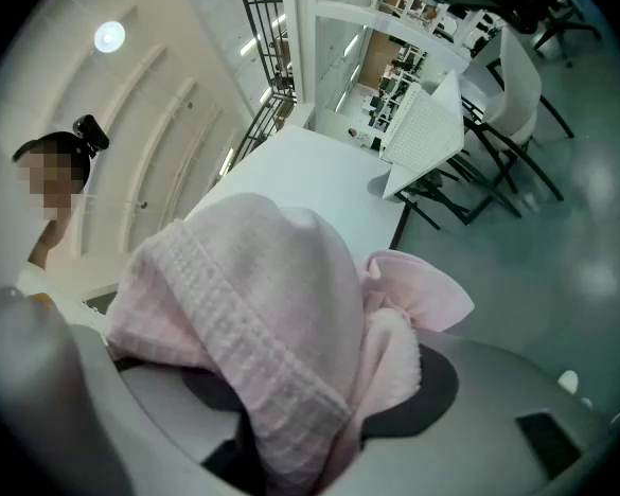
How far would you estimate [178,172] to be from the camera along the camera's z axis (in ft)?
13.848

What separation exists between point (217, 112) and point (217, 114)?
78 millimetres

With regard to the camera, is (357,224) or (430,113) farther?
(357,224)

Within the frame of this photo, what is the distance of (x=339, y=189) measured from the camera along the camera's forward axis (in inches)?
74.05

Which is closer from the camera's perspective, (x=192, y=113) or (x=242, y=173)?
(x=242, y=173)

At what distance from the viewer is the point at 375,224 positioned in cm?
189.7

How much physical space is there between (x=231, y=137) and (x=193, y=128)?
1.986m

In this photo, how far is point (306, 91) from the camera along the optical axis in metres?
2.810

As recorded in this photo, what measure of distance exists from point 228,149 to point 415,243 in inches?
287.21

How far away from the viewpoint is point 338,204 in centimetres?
187.9

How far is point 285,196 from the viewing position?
74.00 inches

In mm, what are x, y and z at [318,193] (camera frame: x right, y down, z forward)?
(100, -663, 1881)

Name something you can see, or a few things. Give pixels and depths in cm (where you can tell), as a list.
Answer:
- basket (428, 129): 43.6 cm
- pink clothes (254, 322)

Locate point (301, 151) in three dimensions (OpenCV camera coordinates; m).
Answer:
(-0.121, -1.268, 1.900)

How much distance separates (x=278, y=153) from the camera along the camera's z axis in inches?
75.03

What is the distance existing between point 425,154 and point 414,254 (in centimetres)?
132.8

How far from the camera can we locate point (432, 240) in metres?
1.367

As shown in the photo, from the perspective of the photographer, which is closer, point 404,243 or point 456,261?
point 456,261
